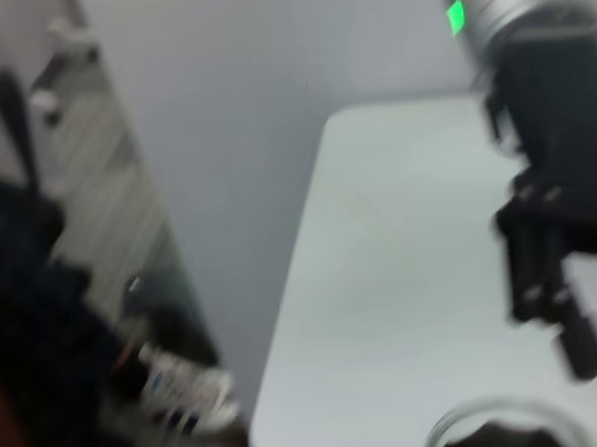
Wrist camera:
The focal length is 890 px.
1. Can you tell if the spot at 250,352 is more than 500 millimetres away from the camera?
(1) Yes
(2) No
(1)
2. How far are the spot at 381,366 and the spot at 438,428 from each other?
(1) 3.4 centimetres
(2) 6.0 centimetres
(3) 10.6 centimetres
(3)
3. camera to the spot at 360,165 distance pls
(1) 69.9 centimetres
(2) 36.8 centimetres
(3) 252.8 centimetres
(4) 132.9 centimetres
(1)
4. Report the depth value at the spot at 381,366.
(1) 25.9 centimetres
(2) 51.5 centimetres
(2)
